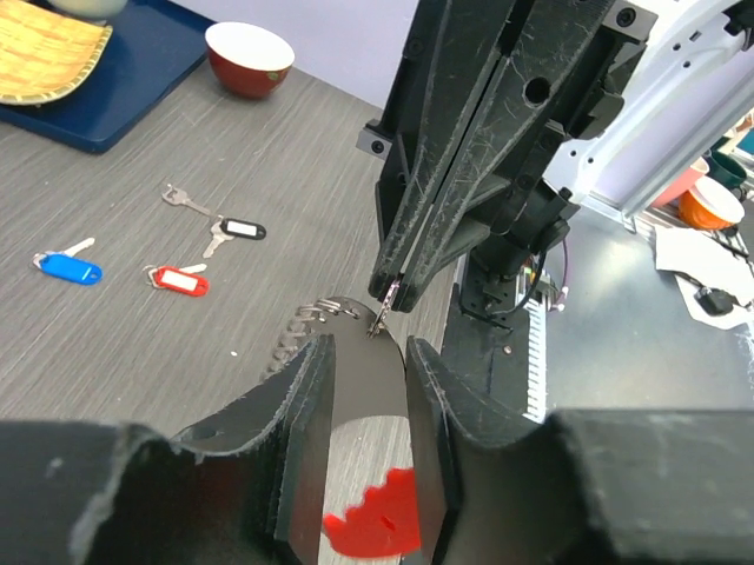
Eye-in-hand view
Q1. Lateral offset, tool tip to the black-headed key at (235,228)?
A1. Left: 14.8 centimeters

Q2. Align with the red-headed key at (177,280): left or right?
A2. Left

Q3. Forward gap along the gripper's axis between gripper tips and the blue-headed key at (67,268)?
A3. ~18.9 centimeters

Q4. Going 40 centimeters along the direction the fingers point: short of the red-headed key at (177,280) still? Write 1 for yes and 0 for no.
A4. 0

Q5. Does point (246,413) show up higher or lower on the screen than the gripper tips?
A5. Lower

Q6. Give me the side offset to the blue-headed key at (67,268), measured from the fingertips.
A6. Left: 26.8 centimeters

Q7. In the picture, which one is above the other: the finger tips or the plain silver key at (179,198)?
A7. The plain silver key at (179,198)

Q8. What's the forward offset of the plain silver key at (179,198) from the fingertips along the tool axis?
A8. ~31.1 centimeters

